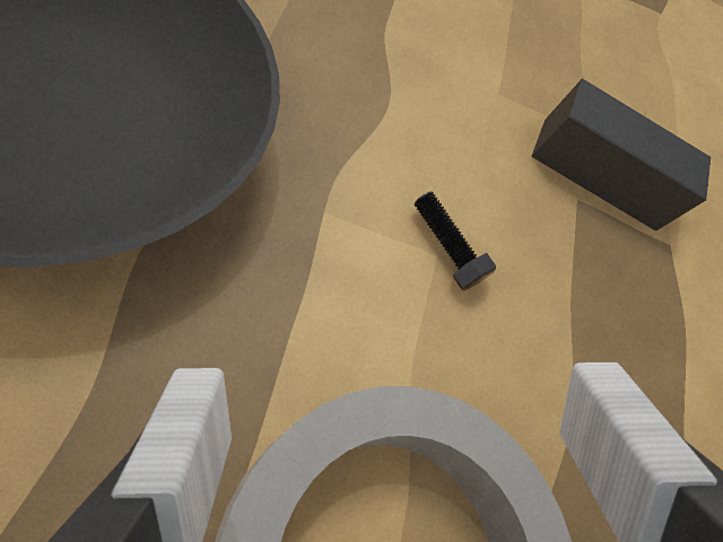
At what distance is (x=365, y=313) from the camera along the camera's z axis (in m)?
0.20

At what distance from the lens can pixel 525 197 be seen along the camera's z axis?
245 millimetres

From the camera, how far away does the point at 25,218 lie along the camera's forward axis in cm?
16.7

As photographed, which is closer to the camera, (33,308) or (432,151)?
(33,308)

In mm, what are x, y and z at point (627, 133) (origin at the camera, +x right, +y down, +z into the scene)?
(122, -63, 238)

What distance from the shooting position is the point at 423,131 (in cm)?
24.4

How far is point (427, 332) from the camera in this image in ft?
0.66

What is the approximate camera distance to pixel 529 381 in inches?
8.04

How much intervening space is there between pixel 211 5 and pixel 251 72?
1.38 inches

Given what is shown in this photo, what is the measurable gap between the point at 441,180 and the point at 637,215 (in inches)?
4.14

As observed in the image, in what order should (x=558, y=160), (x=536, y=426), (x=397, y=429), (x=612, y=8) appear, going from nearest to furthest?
1. (x=397, y=429)
2. (x=536, y=426)
3. (x=558, y=160)
4. (x=612, y=8)

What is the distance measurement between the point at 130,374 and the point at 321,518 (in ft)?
0.25

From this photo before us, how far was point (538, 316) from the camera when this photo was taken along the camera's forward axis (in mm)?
219

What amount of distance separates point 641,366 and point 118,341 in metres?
0.21

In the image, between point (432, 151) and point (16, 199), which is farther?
point (432, 151)

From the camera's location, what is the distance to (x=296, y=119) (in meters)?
0.23

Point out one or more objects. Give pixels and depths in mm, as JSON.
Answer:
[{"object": "block", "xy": [623, 157], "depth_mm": 236}, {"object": "bowl", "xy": [124, 121], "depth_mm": 195}, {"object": "bolt", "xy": [454, 243], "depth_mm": 208}]

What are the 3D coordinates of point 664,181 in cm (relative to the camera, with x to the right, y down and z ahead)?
(13.9, -4.1, 23.7)
